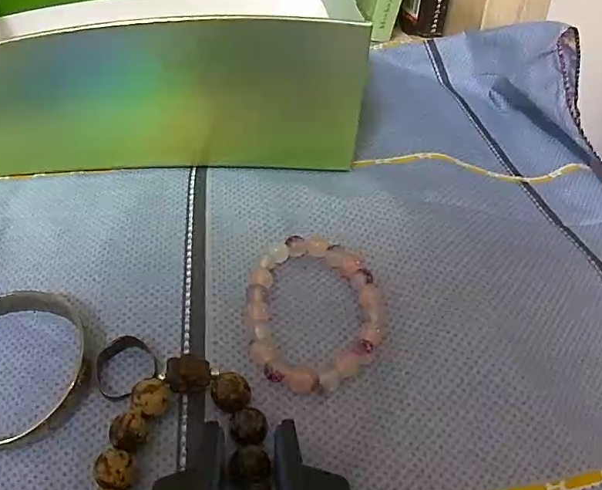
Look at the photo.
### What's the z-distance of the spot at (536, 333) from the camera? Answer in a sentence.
It's 15.4 cm away.

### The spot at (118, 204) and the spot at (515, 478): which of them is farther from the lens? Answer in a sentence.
The spot at (118, 204), it's more distant.

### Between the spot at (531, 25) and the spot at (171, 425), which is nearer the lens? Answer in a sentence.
The closer one is the spot at (171, 425).

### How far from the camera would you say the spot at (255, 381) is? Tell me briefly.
Estimated at 13.9 cm.

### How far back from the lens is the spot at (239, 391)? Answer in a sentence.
I'd estimate 13.0 cm.

